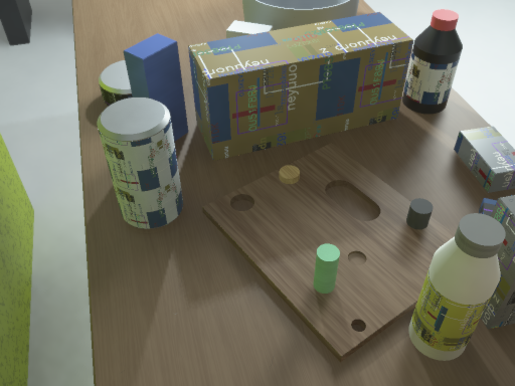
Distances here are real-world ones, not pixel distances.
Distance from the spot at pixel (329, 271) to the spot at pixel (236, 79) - 9.1 inches
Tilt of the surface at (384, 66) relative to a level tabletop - 90°
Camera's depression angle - 44°
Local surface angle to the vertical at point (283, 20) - 2°
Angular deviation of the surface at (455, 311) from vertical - 0°
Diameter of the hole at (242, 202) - 1.0 inches
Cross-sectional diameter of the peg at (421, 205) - 0.9 inches
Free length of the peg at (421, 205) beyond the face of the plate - 0.9 inches
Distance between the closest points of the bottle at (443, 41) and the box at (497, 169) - 2.9 inches
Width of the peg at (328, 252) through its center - 0.8 inches
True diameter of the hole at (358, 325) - 0.5 inches
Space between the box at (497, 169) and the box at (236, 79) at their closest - 3.3 inches
